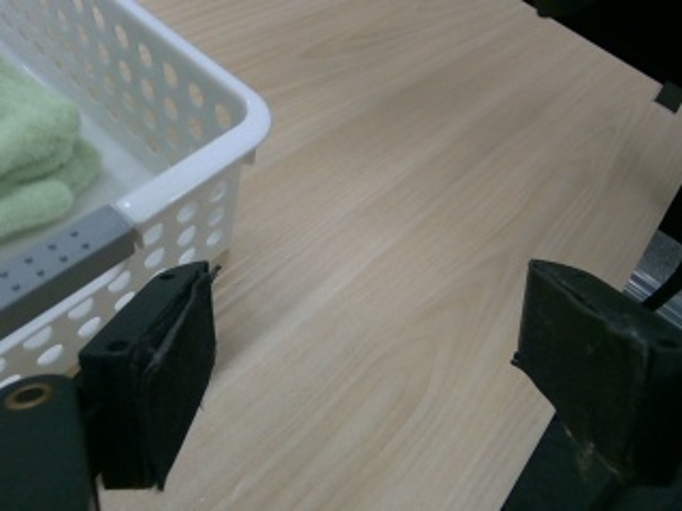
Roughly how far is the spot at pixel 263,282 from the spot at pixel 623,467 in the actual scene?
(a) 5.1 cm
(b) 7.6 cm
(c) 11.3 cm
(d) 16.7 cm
d
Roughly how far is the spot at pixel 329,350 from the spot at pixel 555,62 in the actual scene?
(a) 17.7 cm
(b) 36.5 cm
b
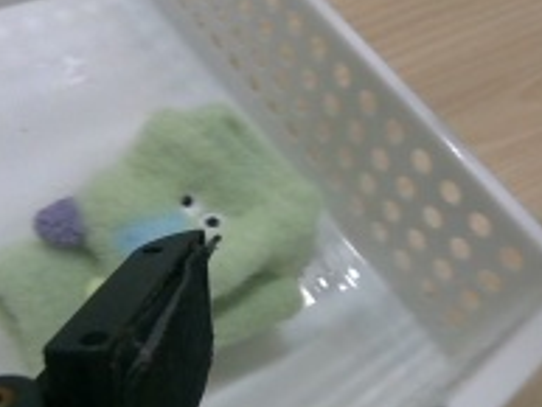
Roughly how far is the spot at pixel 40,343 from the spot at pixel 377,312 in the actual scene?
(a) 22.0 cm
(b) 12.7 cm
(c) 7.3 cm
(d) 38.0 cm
b
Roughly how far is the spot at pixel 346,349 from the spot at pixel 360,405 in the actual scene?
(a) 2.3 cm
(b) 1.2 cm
a
